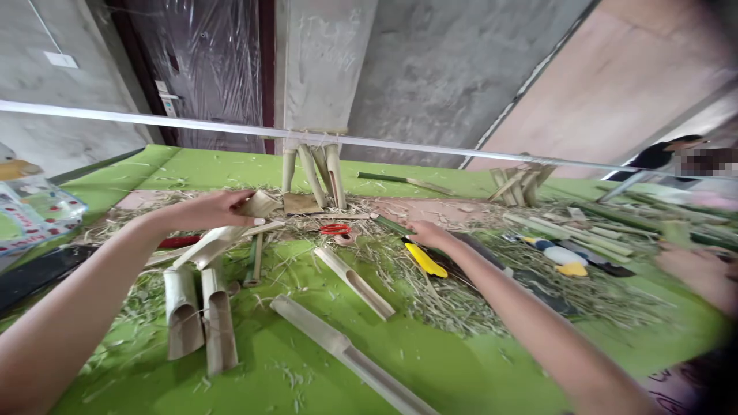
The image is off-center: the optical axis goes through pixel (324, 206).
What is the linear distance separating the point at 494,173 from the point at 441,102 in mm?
1729

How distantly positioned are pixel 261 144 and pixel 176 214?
6.229ft

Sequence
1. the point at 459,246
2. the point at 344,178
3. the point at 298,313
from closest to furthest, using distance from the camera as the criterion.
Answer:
the point at 298,313 < the point at 459,246 < the point at 344,178

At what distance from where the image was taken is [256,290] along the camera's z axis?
31.6cm

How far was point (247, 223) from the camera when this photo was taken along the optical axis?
254 millimetres

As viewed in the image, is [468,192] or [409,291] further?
[468,192]

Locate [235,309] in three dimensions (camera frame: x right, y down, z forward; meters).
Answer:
(-0.138, 0.211, 0.284)

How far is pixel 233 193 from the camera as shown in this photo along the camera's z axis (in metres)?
0.25

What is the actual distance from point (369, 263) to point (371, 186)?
1.816 feet

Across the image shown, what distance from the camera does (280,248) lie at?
414 mm

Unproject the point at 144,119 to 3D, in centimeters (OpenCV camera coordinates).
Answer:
(-46.0, -29.6, 46.8)

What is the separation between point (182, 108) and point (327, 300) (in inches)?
80.58

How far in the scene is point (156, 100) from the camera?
1.38 meters

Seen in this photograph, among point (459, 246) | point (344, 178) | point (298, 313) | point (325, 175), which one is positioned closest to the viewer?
point (298, 313)

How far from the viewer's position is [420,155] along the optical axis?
245.9 cm

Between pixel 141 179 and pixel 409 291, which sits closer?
pixel 409 291

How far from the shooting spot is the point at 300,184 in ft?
2.46

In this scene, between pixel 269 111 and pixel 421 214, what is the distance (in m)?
1.65

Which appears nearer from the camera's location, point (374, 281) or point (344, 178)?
point (374, 281)

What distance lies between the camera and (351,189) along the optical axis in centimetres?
79.4

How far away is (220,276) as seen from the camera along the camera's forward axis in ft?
0.98

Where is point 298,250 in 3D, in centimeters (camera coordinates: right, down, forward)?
(-5.8, 13.2, 41.3)

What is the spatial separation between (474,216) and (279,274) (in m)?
0.78
